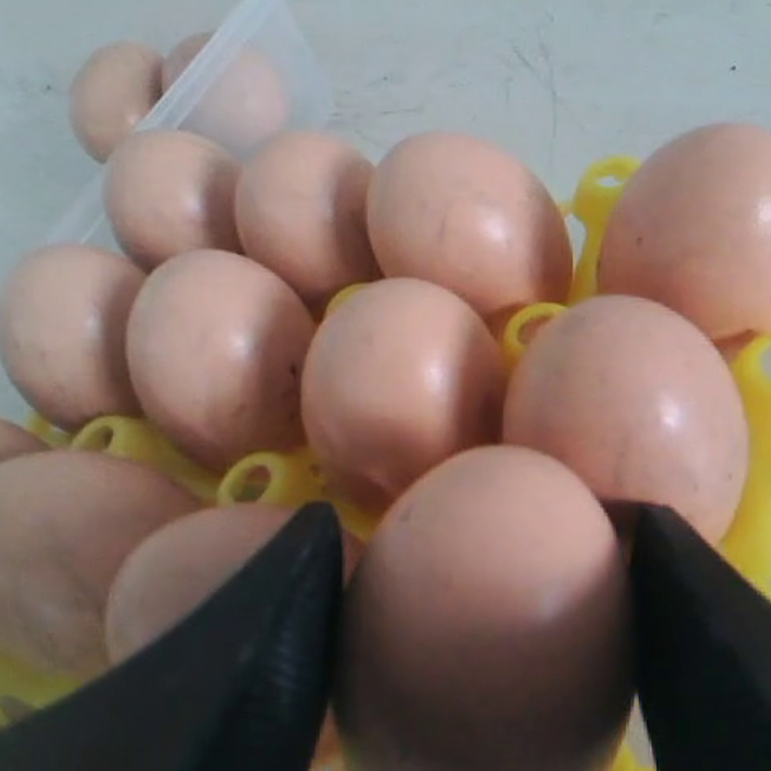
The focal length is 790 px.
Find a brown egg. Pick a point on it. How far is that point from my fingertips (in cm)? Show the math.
Where the fingertips would meet: pixel (488, 562), depth ≈ 12.0 cm
Brown egg: pixel (66, 299), depth ≈ 19.1 cm
Ahead = object depth − fingertip depth = 19.1 − 12.0 = 7.1 cm
Right of the fingertips ≈ -10.1 cm
Down from the fingertips ≈ -4.4 cm
Straight-line distance = √(ahead² + right² + down²) = √(7.1² + (-10.1)² + (-4.4)²) = 13.1 cm
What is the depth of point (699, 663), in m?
0.088
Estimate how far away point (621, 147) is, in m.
0.268
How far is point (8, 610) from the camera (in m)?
0.145
